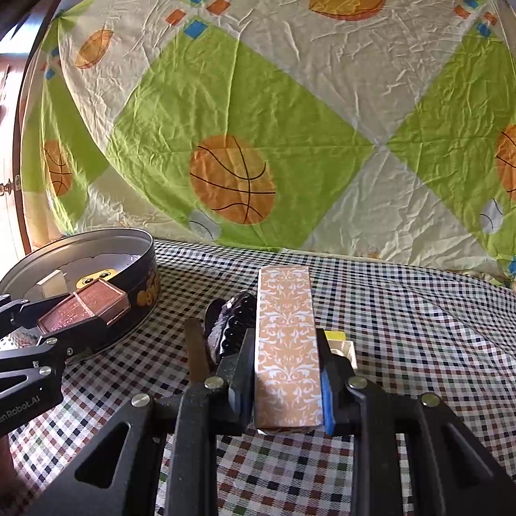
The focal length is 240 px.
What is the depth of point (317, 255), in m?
0.445
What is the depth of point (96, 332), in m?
0.124
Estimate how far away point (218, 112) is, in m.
0.329
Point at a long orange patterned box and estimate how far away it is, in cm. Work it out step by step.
Position in the image: (286, 337)
Opposite edges: (255, 347), (317, 347)
Size in the image = 317 - 255 = 62 px
Real size ≈ 2.5 cm
Distance from the camera = focal length · real size / size in the image = 240 · 2.5 / 62 = 9.7 cm
